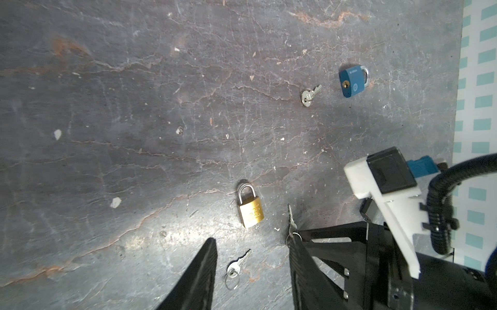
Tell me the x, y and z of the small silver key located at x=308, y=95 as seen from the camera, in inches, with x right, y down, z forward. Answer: (2.9, -2.6, 9.0)
